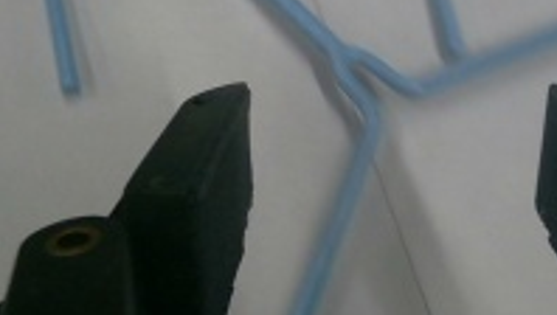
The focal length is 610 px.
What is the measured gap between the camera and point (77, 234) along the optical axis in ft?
0.232

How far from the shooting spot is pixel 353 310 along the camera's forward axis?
0.476ft

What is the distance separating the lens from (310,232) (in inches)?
5.86

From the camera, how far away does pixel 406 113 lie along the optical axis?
154 mm

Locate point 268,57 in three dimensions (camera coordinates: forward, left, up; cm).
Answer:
(15.7, 0.2, 2.6)

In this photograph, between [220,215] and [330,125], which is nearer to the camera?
[220,215]

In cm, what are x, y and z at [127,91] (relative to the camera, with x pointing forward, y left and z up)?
(15.6, 3.7, 1.7)

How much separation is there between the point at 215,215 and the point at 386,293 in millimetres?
81

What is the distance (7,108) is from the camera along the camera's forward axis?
155mm

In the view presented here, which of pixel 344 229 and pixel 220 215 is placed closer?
pixel 220 215

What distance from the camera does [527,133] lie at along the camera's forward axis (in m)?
0.153

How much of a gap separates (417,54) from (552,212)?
7.7cm

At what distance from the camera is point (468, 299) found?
145 mm

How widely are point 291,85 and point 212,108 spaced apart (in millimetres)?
68

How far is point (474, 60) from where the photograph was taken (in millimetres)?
157

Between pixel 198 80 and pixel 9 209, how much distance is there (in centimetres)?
5.3

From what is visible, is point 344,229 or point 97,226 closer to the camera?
point 97,226

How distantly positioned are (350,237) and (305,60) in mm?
46

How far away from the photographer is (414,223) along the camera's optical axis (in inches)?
5.86

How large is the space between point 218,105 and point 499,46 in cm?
9.8

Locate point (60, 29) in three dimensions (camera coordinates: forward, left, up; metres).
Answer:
(0.158, 0.054, 0.033)
